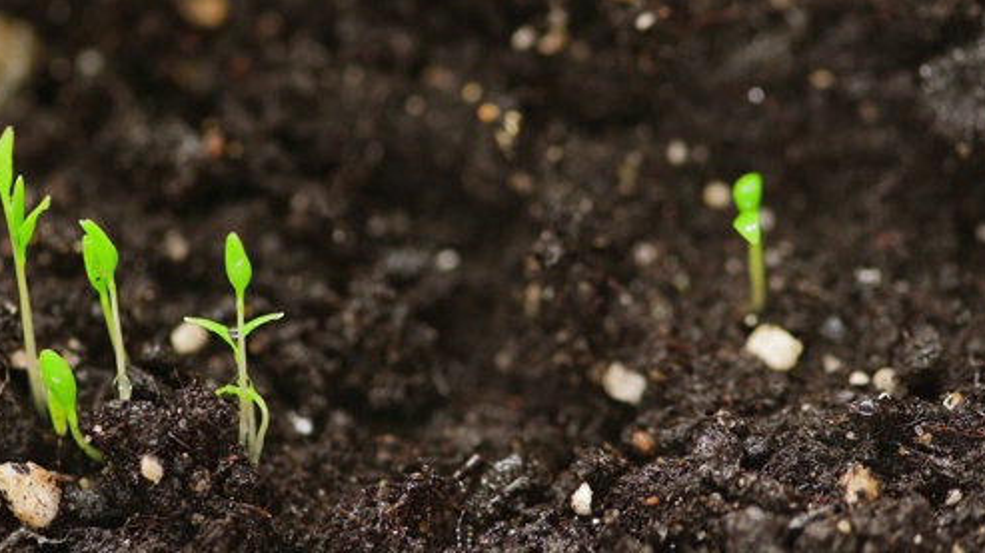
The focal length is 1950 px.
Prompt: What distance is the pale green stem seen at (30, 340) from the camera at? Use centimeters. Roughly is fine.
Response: 20 centimeters

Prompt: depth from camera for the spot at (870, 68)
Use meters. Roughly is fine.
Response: 0.23 meters

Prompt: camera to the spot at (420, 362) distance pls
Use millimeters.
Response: 225 millimeters

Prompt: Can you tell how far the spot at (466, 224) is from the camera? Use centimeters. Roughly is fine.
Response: 24 centimeters

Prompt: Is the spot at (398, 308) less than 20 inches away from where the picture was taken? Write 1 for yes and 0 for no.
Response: 1

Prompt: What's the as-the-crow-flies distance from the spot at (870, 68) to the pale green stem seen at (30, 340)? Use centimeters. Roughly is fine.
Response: 10 centimeters

